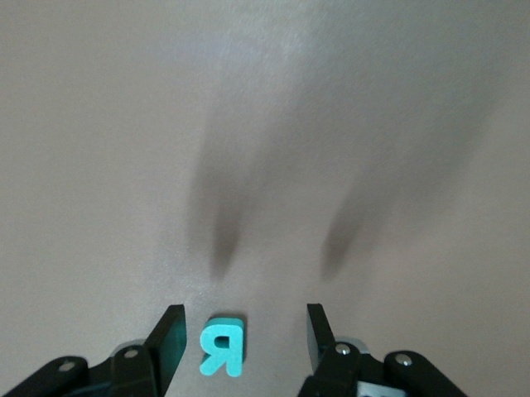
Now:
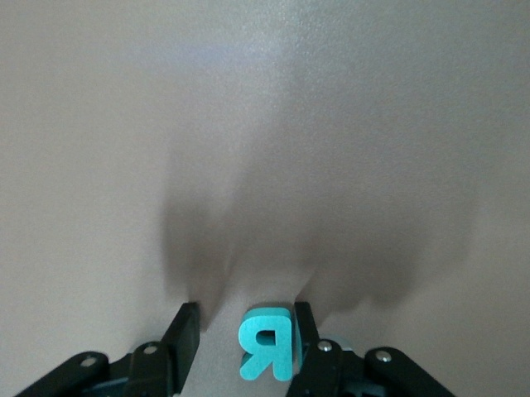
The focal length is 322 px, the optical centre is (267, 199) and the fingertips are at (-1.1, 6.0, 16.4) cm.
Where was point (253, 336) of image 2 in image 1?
[212, 340]
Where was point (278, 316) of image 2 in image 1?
[232, 325]
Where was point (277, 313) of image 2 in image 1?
[232, 322]
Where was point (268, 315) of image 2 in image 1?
[225, 324]
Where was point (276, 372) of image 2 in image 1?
[228, 370]
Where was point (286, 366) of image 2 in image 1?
[237, 365]
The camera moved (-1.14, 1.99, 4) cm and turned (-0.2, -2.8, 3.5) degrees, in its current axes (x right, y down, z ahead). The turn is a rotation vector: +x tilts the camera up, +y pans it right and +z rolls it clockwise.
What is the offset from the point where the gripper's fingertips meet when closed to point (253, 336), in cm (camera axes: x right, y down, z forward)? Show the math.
In image 1: (212, 340)
Lens distortion: small
Without the rotation = (212, 340) rotated by (0.2, 2.8, -3.5) degrees = (237, 340)
Parallax in x = 237 - 253 = -16 px
Pixels from centre = 237 - 267 = -30 px
Depth = (focal length * move right - pixels from centre * move ahead) / parallax = (322 * (-1.14) - (-30) * 4) / (-16) = (-367.08 - (-120)) / (-16) = -247.08 / (-16) = 15.4 cm
Right of the camera = (x - centre x) * depth / focal length = (253 - 267) * 15.4 / 322 = -0.7 cm
Down from the camera = (y - centre y) * depth / focal length = (336 - 199) * 15.4 / 322 = 6.6 cm
Offset = (right, down, depth) - fingertips = (-0.7, 6.6, 15.4) - (-1.1, 6.0, 16.4) = (0.4, 0.6, -1.0) cm
Would the fingertips close on that exact spot? yes
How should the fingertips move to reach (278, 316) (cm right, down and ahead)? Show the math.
In image 1: (232, 325)
Lens distortion: small
Without the rotation = (232, 325) rotated by (0.2, 2.8, -3.5) degrees = (256, 325)
Parallax in x = 256 - 278 = -22 px
Pixels from centre = 256 - 267 = -11 px
Depth = (focal length * move right - pixels from centre * move ahead) / parallax = (322 * (-1.14) - (-11) * 4) / (-22) = (-367.08 - (-44)) / (-22) = -323.08 / (-22) = 14.7 cm
Right of the camera = (x - centre x) * depth / focal length = (278 - 267) * 14.7 / 322 = 0.5 cm
Down from the camera = (y - centre y) * depth / focal length = (316 - 199) * 14.7 / 322 = 5.3 cm
Offset = (right, down, depth) - fingertips = (0.5, 5.3, 14.7) - (-1.1, 6.0, 16.4) = (1.6, -0.7, -1.7) cm
Would the fingertips close on that exact spot? yes
